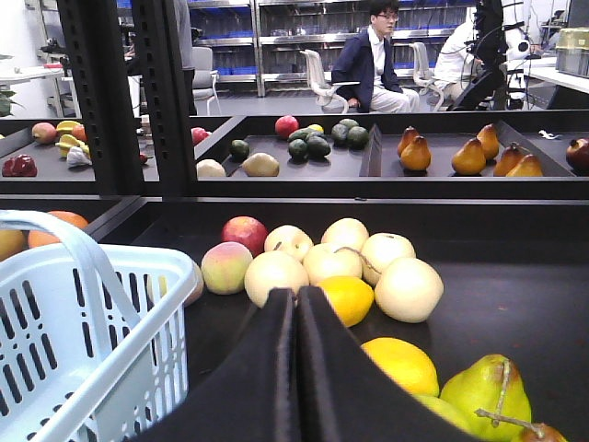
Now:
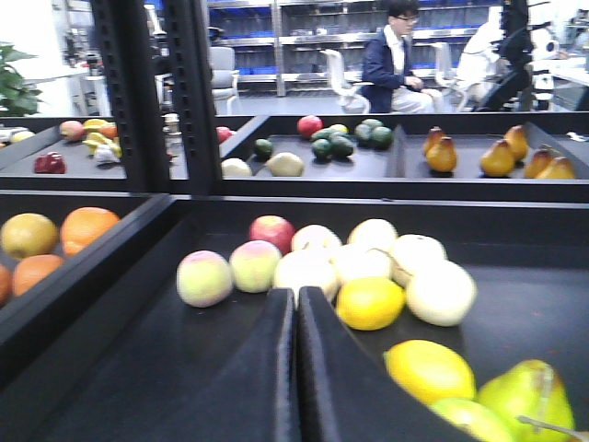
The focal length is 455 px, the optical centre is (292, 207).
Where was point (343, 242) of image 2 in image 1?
[316, 242]
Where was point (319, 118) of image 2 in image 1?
[296, 118]
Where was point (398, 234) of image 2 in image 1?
[370, 233]
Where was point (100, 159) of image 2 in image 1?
[72, 162]
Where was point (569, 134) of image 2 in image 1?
[540, 132]
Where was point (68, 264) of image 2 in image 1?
hidden
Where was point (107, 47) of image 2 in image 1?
[76, 47]
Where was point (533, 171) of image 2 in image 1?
[502, 169]
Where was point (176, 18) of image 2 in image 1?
[146, 18]
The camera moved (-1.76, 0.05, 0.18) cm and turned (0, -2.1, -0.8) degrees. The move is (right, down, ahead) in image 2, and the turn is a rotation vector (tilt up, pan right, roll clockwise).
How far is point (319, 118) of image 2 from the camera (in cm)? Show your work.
Same point in image 1: (296, 118)
Lens distortion: small
Without the rotation = (296, 118) rotated by (0, 2.1, 0.8) degrees = (314, 118)
Shift in x = 314 - 319 = -5 px, too small to triangulate
Depth: about 158.0 cm
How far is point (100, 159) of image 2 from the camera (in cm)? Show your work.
Same point in image 1: (72, 162)
Lens distortion: small
Without the rotation = (72, 162) rotated by (0, 2.1, 0.8) degrees = (93, 160)
Shift in x = 93 - 100 = -7 px, too small to triangulate
Depth: about 135.8 cm
